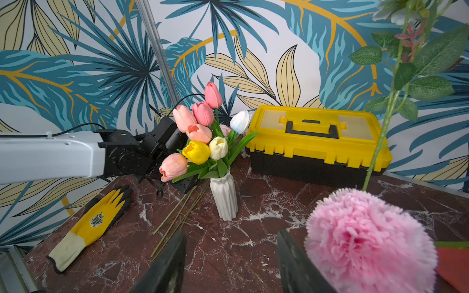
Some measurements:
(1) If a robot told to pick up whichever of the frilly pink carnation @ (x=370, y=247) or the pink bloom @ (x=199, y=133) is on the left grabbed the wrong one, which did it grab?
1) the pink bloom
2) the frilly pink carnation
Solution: 2) the frilly pink carnation
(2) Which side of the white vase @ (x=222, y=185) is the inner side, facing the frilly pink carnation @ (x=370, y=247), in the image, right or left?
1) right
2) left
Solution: 1) right
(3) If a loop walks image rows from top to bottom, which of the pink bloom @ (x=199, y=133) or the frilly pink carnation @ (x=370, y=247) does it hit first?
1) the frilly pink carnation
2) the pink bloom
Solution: 2) the pink bloom
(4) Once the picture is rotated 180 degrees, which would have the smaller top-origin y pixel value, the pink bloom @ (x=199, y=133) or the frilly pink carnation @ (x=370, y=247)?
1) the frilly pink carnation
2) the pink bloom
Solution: 1) the frilly pink carnation
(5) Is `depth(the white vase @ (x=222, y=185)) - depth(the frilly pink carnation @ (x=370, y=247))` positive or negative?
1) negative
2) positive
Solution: 2) positive
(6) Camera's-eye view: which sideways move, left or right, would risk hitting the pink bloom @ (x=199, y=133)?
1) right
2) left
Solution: 2) left
